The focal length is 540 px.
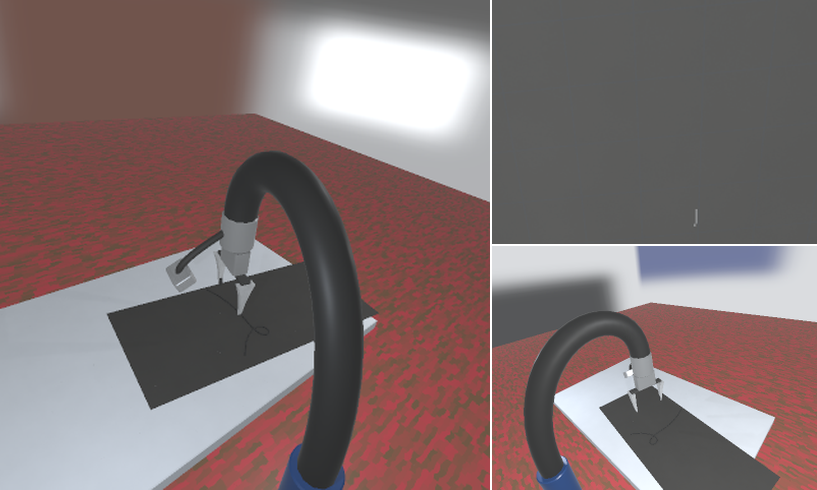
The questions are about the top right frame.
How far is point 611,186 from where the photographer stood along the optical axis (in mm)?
191

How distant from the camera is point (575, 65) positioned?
169 millimetres

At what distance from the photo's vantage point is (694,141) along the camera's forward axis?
0.187 metres

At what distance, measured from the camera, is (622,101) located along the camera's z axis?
177mm

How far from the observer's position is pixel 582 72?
0.171 meters

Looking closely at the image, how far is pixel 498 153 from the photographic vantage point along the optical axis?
0.179 meters
